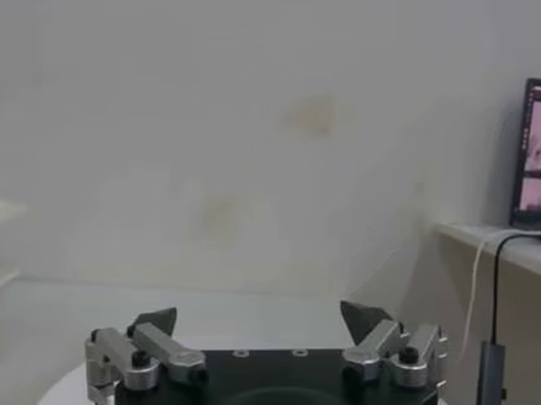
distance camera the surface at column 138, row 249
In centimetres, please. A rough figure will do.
68 centimetres

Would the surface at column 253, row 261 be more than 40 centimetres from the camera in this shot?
yes

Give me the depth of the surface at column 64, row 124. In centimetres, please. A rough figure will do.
65 centimetres

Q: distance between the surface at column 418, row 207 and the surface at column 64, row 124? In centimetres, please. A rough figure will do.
63 centimetres

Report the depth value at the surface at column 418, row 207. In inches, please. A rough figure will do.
29 inches

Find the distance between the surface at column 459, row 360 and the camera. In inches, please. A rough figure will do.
31 inches

